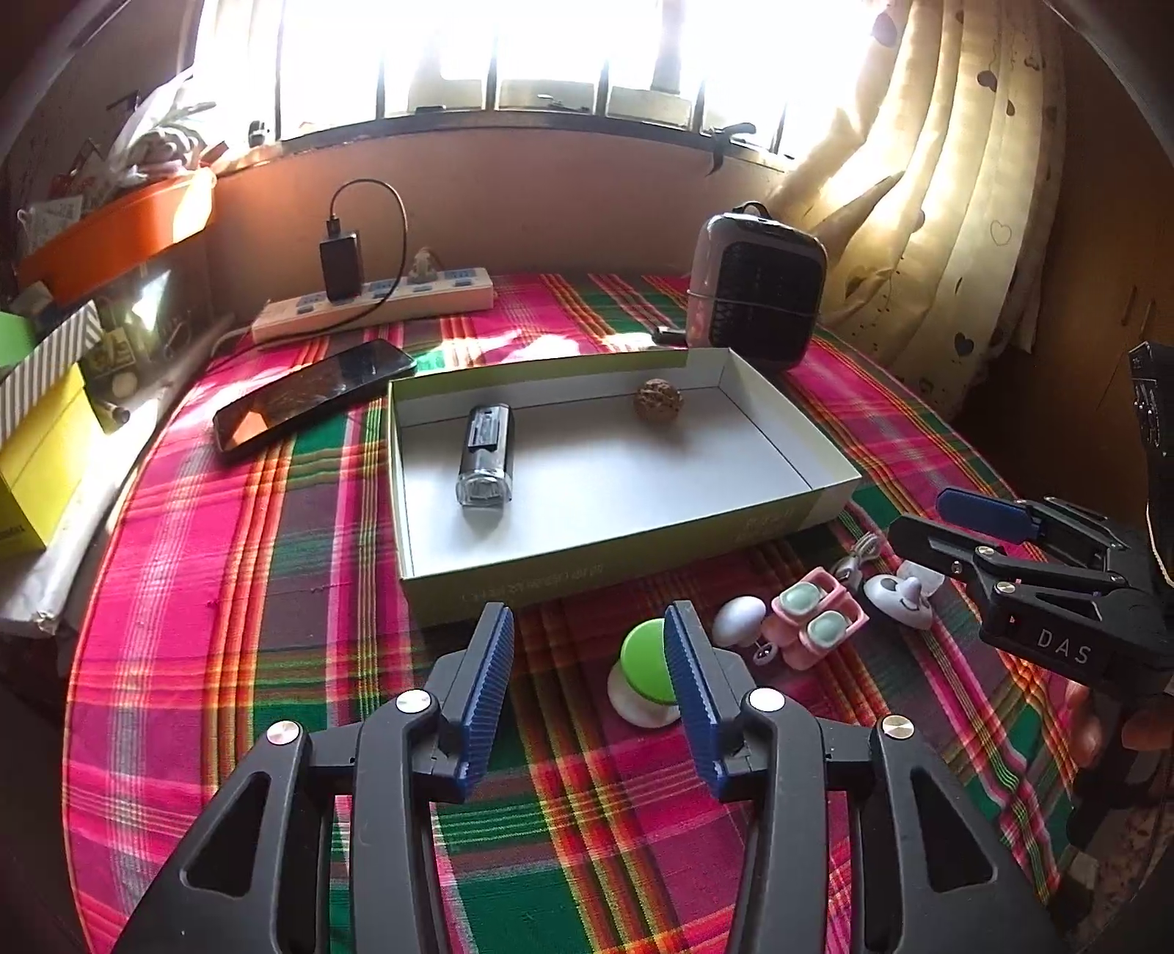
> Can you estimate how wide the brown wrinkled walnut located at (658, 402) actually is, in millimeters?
29 mm.
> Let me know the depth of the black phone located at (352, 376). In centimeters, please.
29.2 cm.
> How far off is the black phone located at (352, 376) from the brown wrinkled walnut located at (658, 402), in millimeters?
220 mm.
